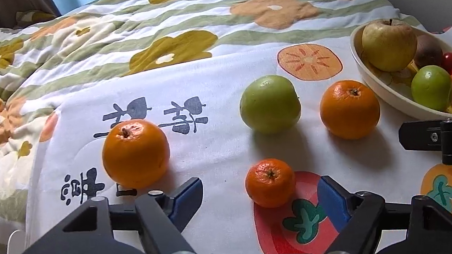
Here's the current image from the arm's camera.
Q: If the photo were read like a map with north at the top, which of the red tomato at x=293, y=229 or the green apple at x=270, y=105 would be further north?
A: the green apple
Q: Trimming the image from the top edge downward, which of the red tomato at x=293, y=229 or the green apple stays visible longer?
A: the red tomato
